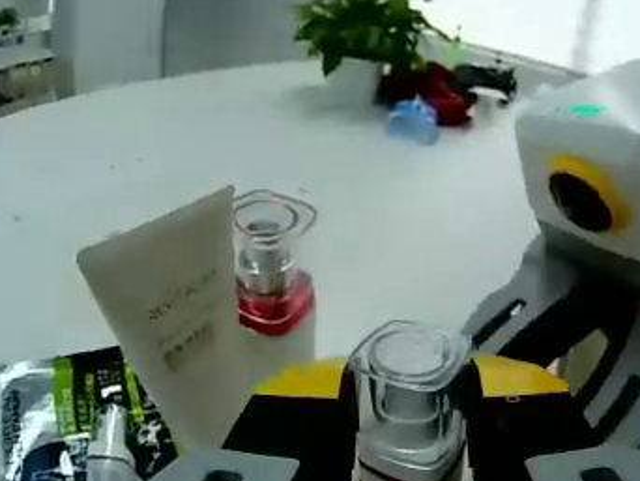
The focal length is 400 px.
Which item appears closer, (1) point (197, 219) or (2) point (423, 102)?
(1) point (197, 219)

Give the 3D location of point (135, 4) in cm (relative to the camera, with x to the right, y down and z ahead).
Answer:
(-134.7, -150.6, 214.8)

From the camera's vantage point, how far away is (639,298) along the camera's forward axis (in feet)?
0.320

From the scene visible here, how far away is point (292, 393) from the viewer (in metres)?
0.093

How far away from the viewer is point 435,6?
1.903 meters

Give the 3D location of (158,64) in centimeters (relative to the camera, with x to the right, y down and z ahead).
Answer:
(-128.5, -125.7, 262.3)

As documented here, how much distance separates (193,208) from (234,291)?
39mm

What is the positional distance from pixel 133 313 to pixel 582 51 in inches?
90.27

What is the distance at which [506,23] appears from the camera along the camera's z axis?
1.747m

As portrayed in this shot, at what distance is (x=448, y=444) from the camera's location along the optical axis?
9.4 cm

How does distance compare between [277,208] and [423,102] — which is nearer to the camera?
[277,208]

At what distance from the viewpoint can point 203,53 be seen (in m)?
2.792

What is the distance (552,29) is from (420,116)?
62.65 inches

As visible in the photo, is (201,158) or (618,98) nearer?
(618,98)

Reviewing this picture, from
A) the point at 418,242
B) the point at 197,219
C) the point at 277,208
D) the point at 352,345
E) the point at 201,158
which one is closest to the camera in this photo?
the point at 197,219

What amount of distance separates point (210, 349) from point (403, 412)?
77 mm

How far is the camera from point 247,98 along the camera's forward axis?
956 mm

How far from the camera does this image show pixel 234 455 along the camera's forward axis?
6.8 cm

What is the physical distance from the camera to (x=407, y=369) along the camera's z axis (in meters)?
0.102

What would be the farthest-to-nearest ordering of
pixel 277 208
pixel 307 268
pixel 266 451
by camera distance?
pixel 307 268, pixel 277 208, pixel 266 451

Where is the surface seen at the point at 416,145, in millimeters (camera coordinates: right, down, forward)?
(191, -190, 761)

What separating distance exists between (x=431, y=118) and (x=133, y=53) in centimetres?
248.2

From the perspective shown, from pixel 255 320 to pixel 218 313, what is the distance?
0.029 metres
